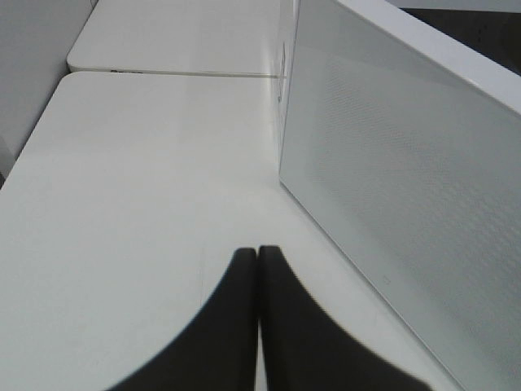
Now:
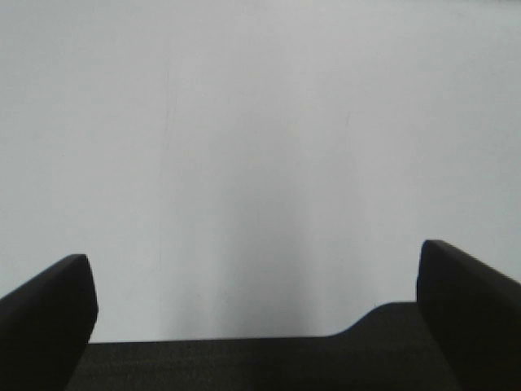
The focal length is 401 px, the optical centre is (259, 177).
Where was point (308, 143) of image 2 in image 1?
hidden
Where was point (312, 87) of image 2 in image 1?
[343, 292]
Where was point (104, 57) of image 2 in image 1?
[155, 265]
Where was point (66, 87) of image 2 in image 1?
[118, 295]
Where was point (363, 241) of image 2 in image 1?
out of view
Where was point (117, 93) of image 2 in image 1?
[163, 300]
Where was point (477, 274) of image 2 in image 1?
on the gripper
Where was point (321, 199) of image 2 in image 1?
out of view
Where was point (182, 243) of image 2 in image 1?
out of view
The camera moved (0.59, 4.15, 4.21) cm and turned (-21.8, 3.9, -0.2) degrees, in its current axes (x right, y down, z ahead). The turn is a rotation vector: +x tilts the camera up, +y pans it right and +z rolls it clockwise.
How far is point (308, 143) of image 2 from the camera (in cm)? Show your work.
Match in image 1: hidden, so can't triangulate
Depth ~ 36.2 cm
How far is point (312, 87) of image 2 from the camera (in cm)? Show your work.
Match in image 1: (343, 292)
Lens distortion: small
Corrected for the turn = (343, 292) rotated by (21.8, -3.9, 0.2) degrees = (312, 136)
Disparity in y = 136 - 87 = 49 px
Pixels from centre = 136 - 177 = -41 px
Depth = (focal length * move down - pixels from centre * move ahead) / disparity = (401 * 4.15 - (-41) * 4.21) / 49 = (1664.15 - (-172.61)) / 49 = 1836.76 / 49 = 37.5 cm
